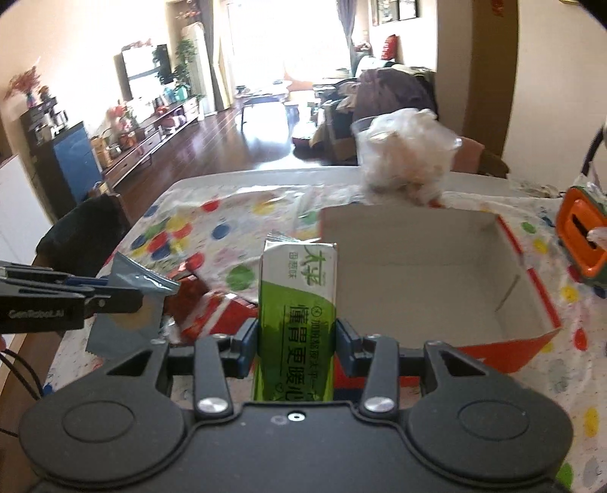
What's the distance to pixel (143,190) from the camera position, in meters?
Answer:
about 2.527 meters
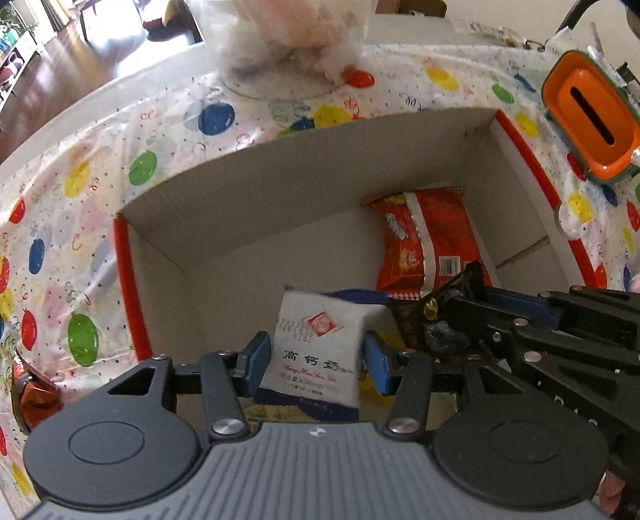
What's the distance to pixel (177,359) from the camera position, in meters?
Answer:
about 0.158 meters
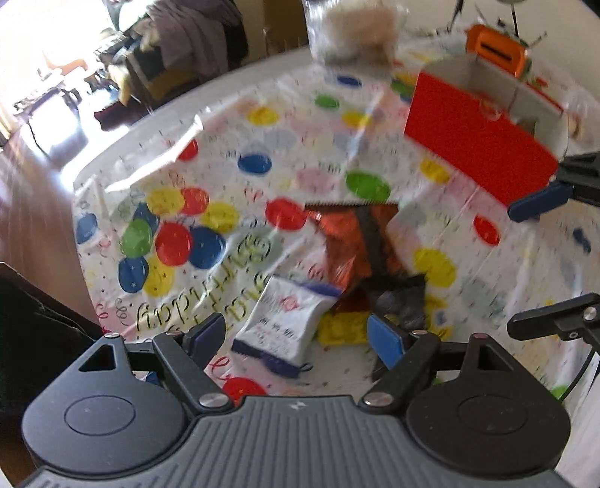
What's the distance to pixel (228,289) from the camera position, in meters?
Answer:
about 0.253 meters
